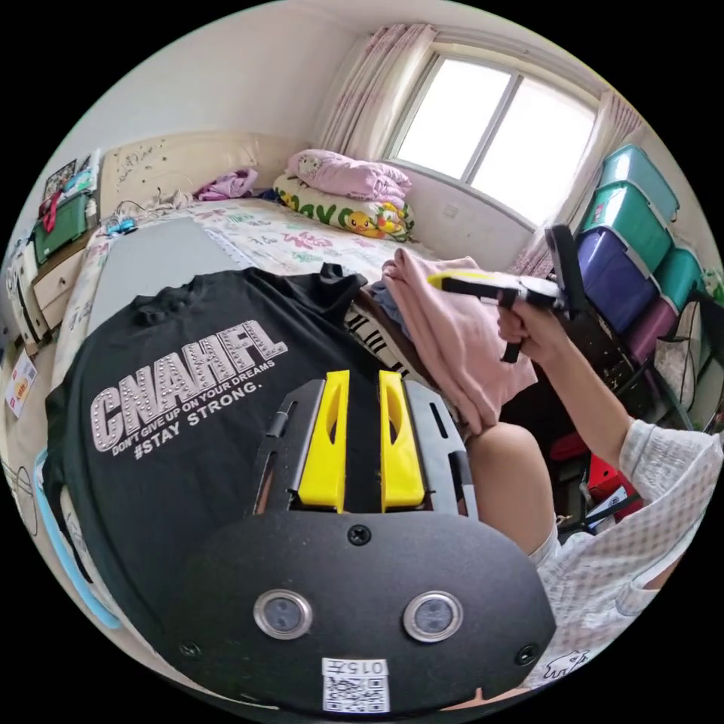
In this image, the depth of point [473, 403] is roughly 0.40 metres.
As the crow flies, point [421, 331] to point [363, 212] is 1.04 metres.
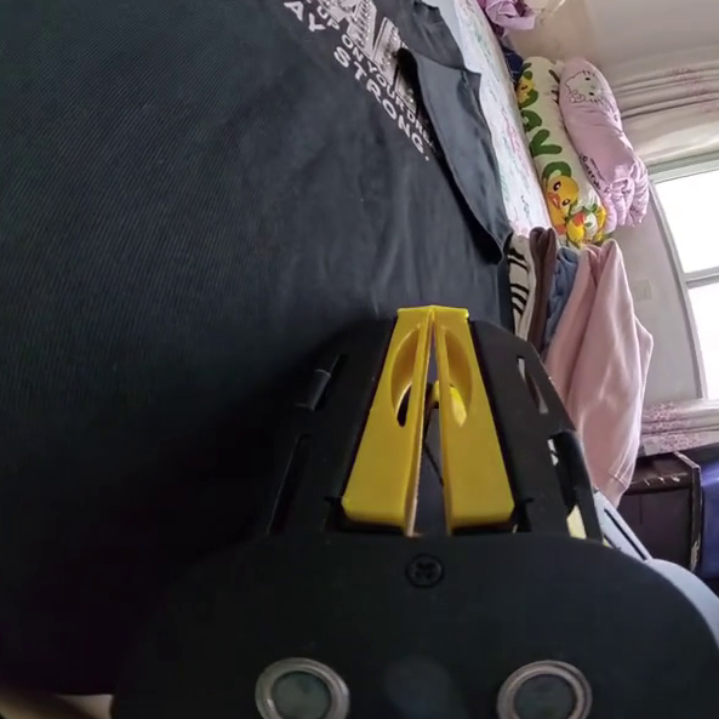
In this image, the depth of point [414, 74] is roughly 0.26 metres.
As the crow flies, point [694, 79] to point [414, 74] is 2.55 metres.
